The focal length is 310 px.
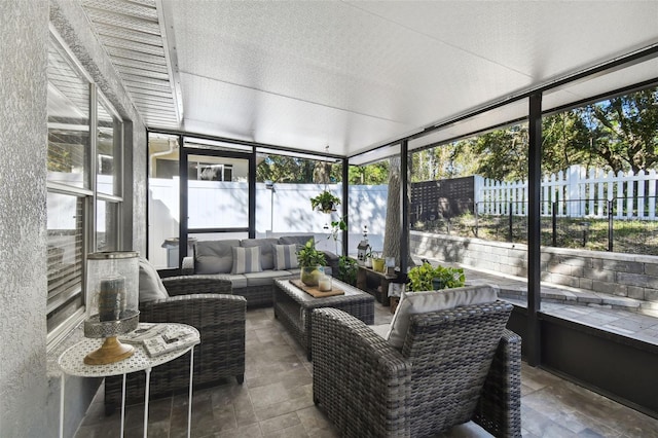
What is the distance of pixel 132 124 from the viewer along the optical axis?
335 cm

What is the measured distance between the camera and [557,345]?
106 inches

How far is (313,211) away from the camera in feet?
20.1

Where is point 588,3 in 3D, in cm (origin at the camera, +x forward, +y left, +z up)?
(164, -138, 114)

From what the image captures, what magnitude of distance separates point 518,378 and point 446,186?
9.47 ft

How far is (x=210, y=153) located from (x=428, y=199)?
11.4ft

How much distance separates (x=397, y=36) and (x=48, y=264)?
2486 mm

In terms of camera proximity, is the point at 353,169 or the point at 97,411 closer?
the point at 97,411

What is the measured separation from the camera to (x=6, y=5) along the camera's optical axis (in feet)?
3.59

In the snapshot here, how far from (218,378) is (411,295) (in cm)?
174

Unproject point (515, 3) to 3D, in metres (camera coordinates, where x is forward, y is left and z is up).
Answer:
(1.66, -1.00, 1.15)

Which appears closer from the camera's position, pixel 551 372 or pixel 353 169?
pixel 551 372

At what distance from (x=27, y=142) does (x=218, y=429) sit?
1.84 metres

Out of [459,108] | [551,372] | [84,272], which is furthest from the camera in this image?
[459,108]

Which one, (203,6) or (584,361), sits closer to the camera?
(203,6)

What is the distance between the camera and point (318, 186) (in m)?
6.18

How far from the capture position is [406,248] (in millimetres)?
4652

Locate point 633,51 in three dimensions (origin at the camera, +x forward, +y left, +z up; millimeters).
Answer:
(2100, -2068, 1134)

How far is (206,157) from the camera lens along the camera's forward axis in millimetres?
4953

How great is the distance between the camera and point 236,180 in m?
5.21

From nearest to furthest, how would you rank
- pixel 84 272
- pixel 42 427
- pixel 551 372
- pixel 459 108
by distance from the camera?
1. pixel 42 427
2. pixel 84 272
3. pixel 551 372
4. pixel 459 108

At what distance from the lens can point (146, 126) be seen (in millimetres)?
4328

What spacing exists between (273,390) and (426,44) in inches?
107
